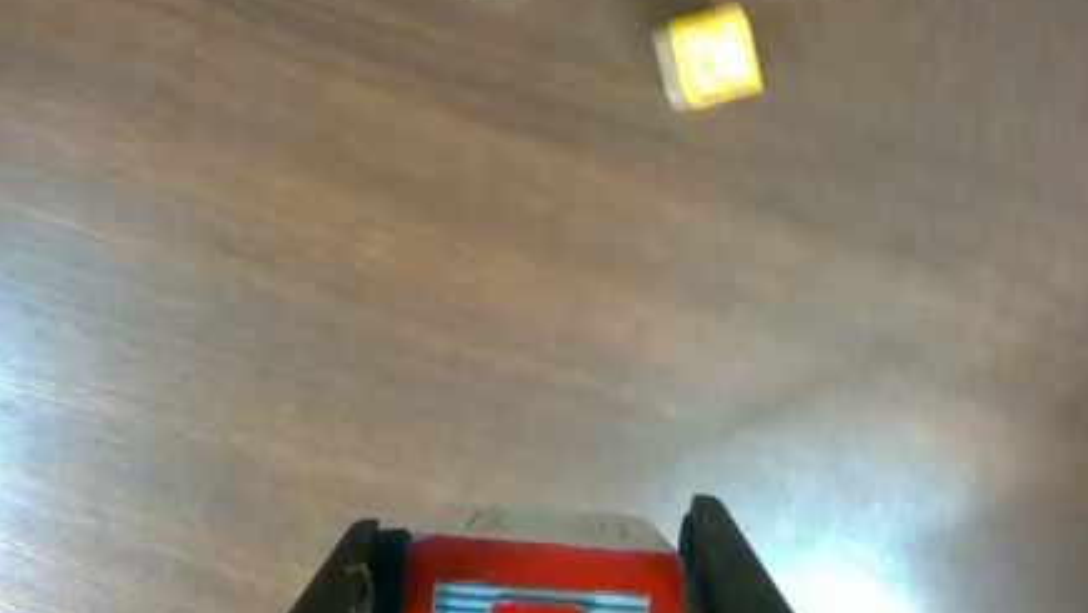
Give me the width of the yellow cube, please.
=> That'd be about 0.038 m.
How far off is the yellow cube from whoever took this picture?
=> Approximately 0.316 m.
